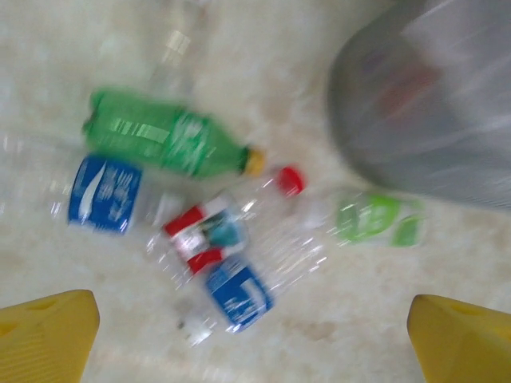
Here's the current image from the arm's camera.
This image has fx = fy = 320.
If I pad the canvas so the green bottle at (130, 127) ends up centred, which side needs no padding, right or left?
right

Splitting the image with a vertical line between the yellow cap at (256, 163) and the green bottle at (130, 127), is the green bottle at (130, 127) in the left or right part?
left

